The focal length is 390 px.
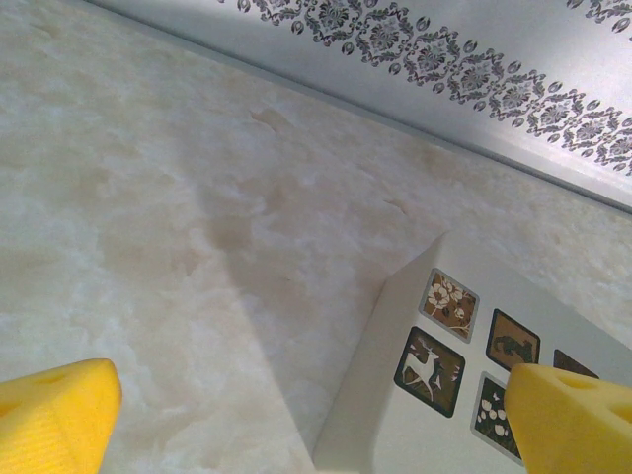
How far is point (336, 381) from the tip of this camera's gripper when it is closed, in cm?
20.8

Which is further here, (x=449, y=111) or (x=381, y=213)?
(x=449, y=111)

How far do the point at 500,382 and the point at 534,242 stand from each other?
27.7 cm

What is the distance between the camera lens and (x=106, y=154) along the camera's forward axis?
0.311m

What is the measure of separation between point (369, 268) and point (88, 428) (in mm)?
286

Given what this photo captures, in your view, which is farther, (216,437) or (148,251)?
(148,251)

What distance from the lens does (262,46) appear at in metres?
0.436

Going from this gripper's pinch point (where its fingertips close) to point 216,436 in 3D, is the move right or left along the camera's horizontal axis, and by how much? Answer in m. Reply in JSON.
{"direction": "left", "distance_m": 0.059}

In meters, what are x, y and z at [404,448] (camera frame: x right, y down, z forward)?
(0.048, 0.105, 0.195)

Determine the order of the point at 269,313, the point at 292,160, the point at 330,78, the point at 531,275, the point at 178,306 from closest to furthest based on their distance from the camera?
the point at 178,306 < the point at 269,313 < the point at 292,160 < the point at 531,275 < the point at 330,78

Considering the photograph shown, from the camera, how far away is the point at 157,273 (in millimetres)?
280

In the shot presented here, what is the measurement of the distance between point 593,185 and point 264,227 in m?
0.518

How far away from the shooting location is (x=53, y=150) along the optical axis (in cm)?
29.6

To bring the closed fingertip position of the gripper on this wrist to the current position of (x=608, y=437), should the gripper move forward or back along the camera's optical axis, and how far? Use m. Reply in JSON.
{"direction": "back", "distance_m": 0.030}

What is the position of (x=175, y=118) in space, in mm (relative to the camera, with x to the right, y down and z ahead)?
(-122, -111, 353)

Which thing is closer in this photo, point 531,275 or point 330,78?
point 531,275

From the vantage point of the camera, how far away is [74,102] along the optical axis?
1.061ft

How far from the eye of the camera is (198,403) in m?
0.249

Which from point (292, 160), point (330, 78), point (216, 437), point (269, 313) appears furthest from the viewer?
point (330, 78)

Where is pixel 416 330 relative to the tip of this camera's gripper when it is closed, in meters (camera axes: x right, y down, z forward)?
(0.063, 0.019, 0.138)

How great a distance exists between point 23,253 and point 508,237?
0.455 metres

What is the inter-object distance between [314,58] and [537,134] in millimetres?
306

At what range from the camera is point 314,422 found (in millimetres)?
269

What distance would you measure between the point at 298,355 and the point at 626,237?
51.6cm

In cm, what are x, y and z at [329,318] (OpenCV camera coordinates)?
(1.6, 6.2, 31.1)

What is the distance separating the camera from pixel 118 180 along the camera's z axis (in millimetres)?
304

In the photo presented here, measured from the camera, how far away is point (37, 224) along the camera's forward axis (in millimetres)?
266
